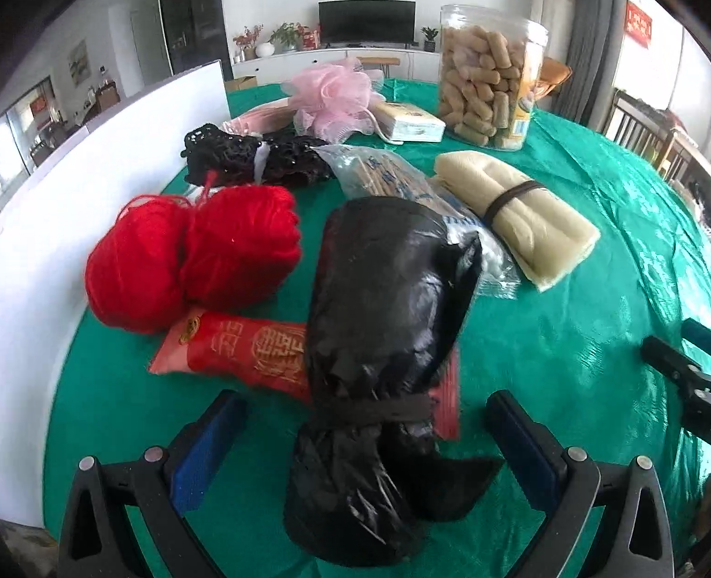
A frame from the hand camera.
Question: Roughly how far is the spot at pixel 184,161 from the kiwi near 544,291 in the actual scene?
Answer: not found

